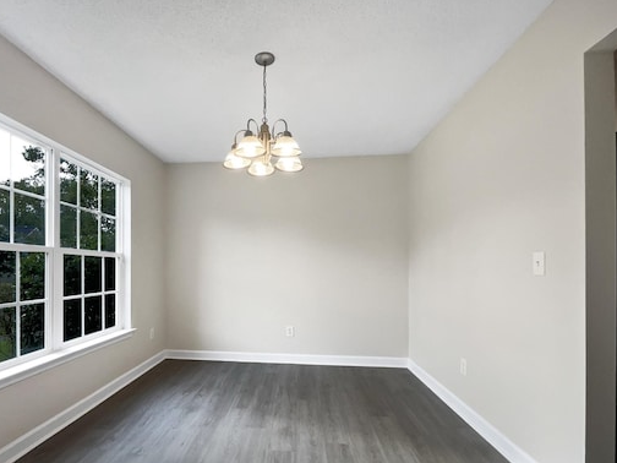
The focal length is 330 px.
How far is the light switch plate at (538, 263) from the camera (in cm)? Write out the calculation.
Edges: (538, 251), (539, 276)
Physical size ≈ 13.7 cm
Apparent size = √((539 − 538)² + (276 − 251)²) = 25 px
Distance from the camera = focal length × physical size / apparent size = 330 × 13.7 / 25 = 180.8 cm
